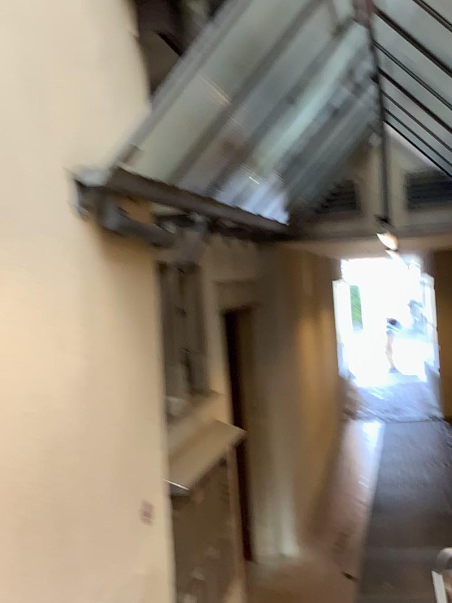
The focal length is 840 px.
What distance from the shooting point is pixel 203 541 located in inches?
166

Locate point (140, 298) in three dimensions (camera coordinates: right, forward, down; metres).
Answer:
(-0.32, 3.22, -0.01)

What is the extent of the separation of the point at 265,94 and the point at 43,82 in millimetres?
1154

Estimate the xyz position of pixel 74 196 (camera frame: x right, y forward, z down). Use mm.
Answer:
(-471, 2650, -327)

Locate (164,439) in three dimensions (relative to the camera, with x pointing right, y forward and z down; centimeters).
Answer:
(-25, 344, 57)

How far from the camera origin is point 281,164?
421 cm

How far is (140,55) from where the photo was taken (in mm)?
3265

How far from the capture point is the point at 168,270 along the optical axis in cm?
460

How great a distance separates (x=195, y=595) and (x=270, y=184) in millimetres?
2116

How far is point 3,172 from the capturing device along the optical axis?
2232mm

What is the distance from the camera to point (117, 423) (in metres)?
2.91

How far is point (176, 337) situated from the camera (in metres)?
4.63

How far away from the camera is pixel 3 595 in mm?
2084

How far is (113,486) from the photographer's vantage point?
9.28 ft
